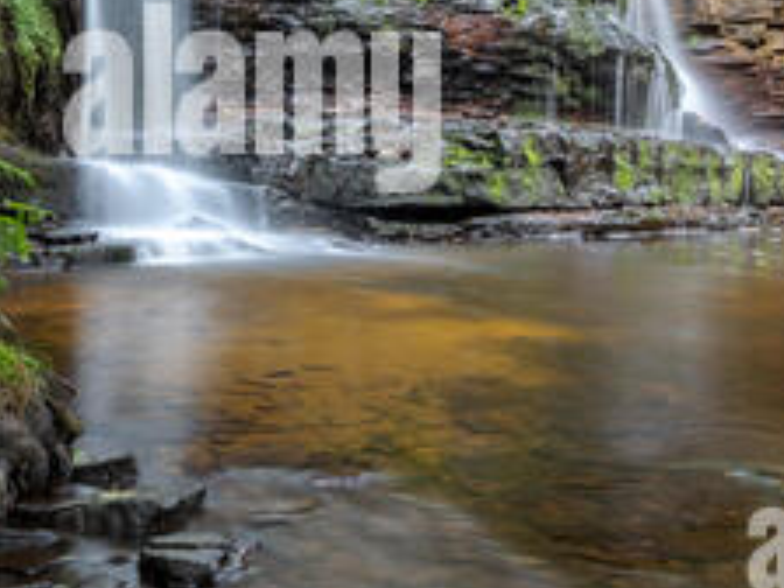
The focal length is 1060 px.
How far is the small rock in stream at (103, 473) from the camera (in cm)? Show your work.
Endpoints: (69, 478), (138, 469)
Real span: about 21.6 cm
Apparent span = sqrt((138 - 69)^2 + (478 - 469)^2) = 70 px
Depth = focal length * real span / apparent span = 1060 * 21.6 / 70 = 327.1 cm
